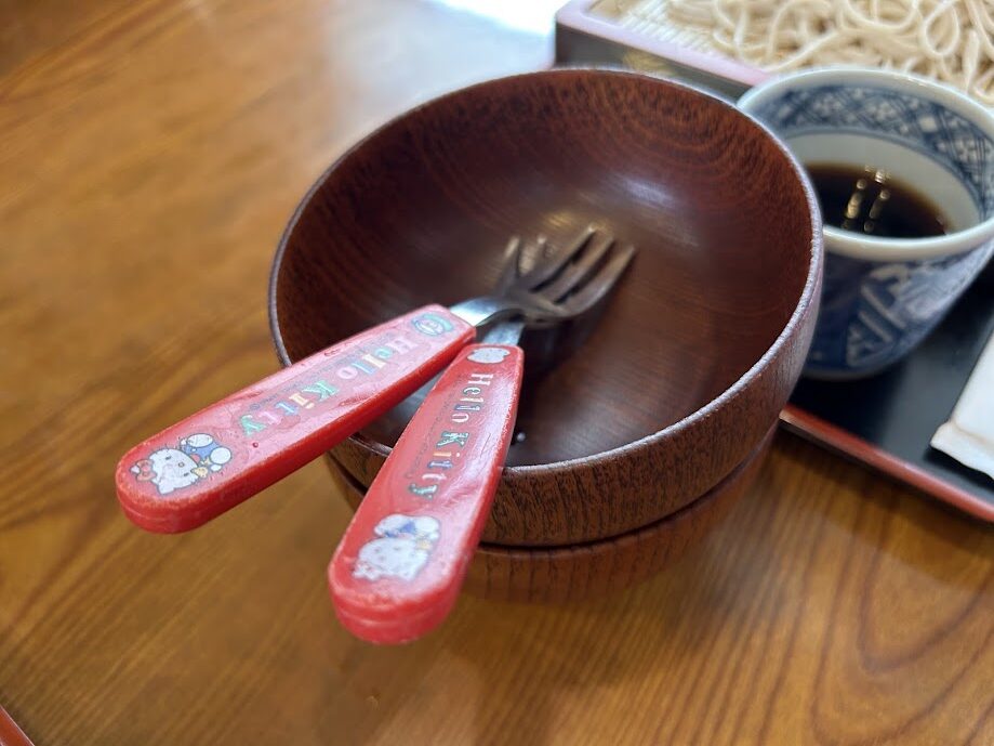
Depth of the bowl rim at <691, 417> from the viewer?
The depth of the bowl rim at <691, 417> is 219 mm.

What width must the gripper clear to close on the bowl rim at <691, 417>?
The bowl rim at <691, 417> measures 109 mm across.

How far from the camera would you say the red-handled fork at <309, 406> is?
The red-handled fork at <309, 406> sits 220 mm from the camera.

